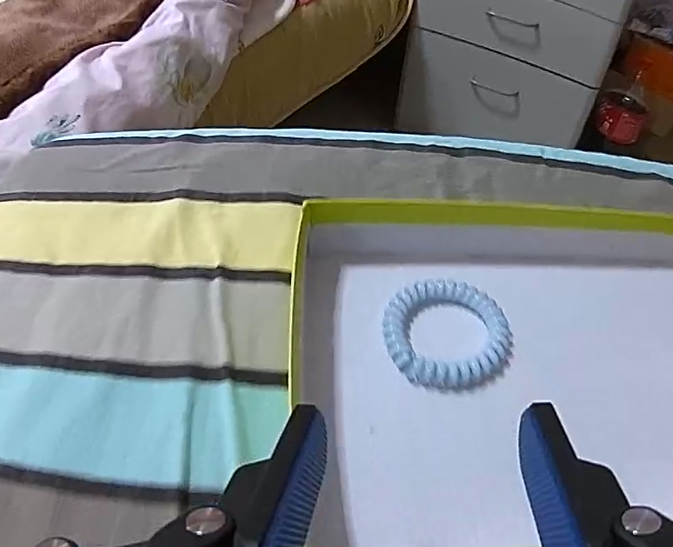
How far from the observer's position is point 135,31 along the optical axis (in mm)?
532

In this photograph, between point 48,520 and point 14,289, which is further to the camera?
point 14,289

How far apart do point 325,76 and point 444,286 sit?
681 mm

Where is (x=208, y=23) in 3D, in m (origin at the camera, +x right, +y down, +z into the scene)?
(-0.151, -0.277, 0.542)

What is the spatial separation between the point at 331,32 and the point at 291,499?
81.6 centimetres

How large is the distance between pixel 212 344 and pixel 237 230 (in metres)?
0.066

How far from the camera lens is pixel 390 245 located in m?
0.249

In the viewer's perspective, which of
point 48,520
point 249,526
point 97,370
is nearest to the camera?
point 249,526

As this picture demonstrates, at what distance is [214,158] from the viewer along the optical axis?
0.974 feet

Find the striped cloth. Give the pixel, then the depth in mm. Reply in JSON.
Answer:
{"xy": [107, 317], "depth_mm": 226}

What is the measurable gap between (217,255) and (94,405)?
0.091 m

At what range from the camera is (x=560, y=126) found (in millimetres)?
946

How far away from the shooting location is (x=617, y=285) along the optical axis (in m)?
0.248

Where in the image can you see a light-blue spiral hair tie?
(448,335)

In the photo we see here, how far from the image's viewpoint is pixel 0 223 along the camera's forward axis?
10.27 inches

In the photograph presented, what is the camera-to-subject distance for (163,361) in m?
0.213

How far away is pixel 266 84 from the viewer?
2.368 ft

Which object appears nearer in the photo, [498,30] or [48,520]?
[48,520]

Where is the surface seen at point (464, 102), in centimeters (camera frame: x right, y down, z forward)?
(25.0, -34.6, 101.4)
